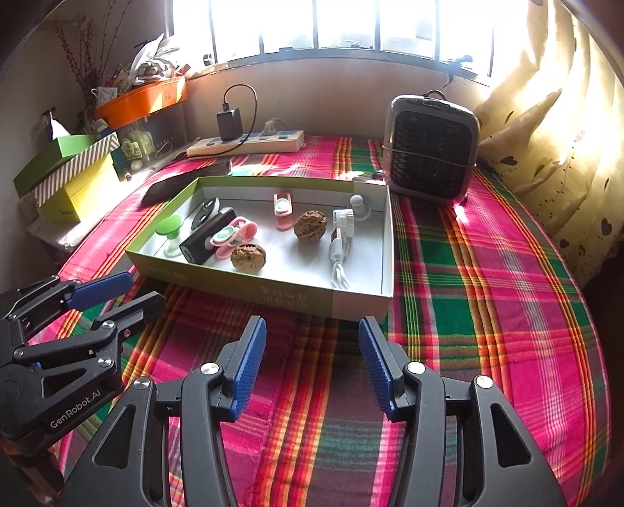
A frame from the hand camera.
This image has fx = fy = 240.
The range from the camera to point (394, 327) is 0.164 metres.
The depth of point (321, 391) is 0.135 metres.
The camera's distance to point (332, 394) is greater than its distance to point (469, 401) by 0.075 metres.
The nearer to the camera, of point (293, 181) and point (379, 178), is point (293, 181).
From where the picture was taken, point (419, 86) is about 0.385 metres away.
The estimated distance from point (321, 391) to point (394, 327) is 0.071 metres.
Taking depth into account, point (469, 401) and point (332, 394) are 0.092 metres apart.
